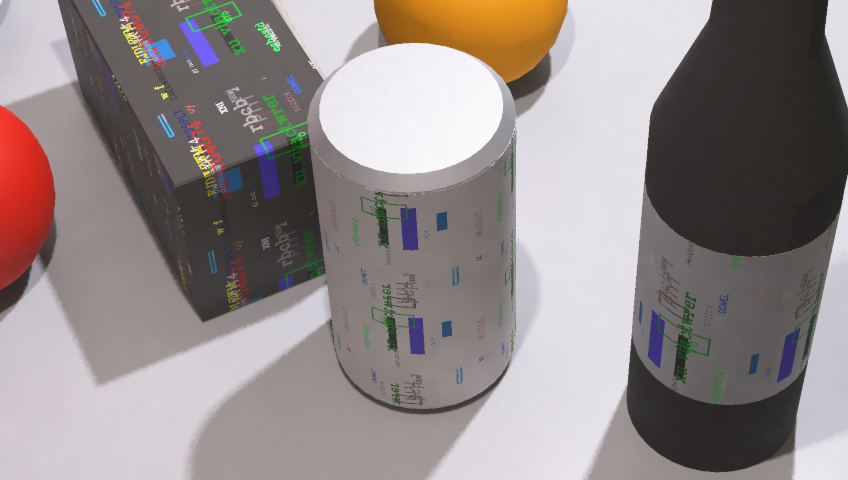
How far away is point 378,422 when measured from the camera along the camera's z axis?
624mm

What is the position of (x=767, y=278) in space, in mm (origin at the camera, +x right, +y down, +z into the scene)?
(103, 12, 526)

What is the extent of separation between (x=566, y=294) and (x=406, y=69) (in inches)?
5.26

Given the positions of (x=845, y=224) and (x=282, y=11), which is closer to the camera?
(x=845, y=224)

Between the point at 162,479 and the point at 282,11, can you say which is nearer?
the point at 162,479

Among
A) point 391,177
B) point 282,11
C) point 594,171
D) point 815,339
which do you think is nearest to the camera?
point 391,177

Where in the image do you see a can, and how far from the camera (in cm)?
(418, 221), 54.6 cm

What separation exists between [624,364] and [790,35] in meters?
0.195

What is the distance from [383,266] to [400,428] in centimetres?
8.1

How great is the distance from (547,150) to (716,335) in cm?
17.7

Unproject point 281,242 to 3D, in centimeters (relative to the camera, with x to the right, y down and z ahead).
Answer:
(-5.2, 0.1, 64.4)

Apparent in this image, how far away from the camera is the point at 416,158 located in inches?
21.22

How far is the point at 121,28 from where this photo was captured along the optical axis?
25.65 inches

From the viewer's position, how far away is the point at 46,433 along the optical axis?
2.054 ft

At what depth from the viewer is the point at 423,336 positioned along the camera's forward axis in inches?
23.22

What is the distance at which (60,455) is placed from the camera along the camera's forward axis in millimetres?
620

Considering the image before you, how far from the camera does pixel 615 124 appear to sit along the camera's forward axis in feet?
2.345

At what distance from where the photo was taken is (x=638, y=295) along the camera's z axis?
0.572 meters
